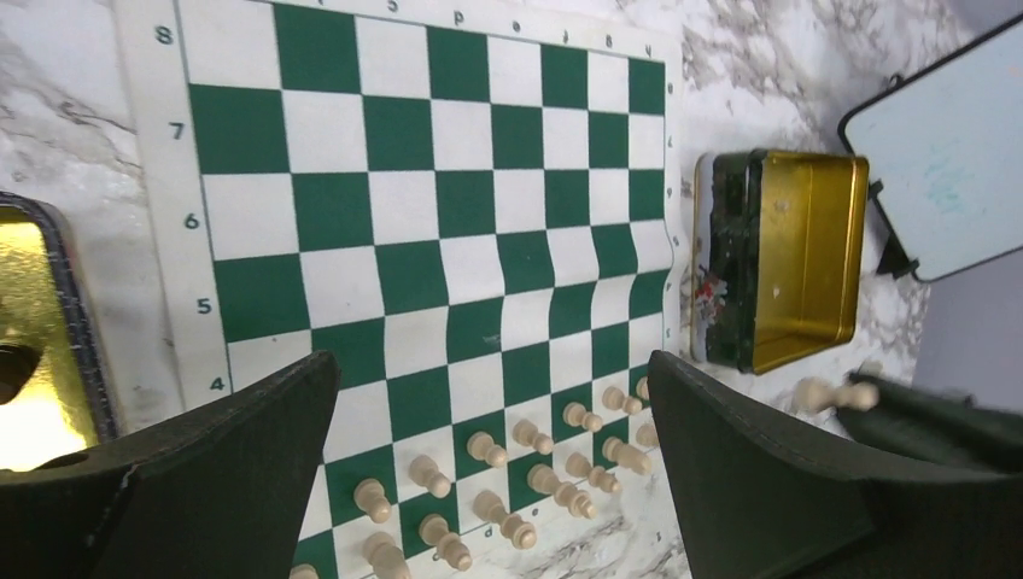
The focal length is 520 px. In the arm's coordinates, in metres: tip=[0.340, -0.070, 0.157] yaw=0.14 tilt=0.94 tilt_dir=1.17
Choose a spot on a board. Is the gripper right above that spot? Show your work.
Board: at (398, 217)
Spot straight below the gripper: (342, 310)
Error right in the image ≈ 0.032 m
Error up in the image ≈ 0.047 m
Image right, in the arm's axes = (cos(yaw), sin(yaw)) = (cos(0.14), sin(0.14)) = (0.990, 0.140)
Image up, in the arm's axes = (-sin(yaw), cos(yaw)) = (-0.140, 0.990)
Move = error right * image right + error up * image up = 0.032 * (0.990, 0.140) + 0.047 * (-0.140, 0.990) = (0.025, 0.051) m
Goal = tip + move = (0.340, -0.070) + (0.025, 0.051) = (0.365, -0.019) m
Distance to move = sqrt(0.025^2 + 0.051^2) = 0.057 m
Lined up (within 0.02 m)? 0.057 >= 0.02, so no
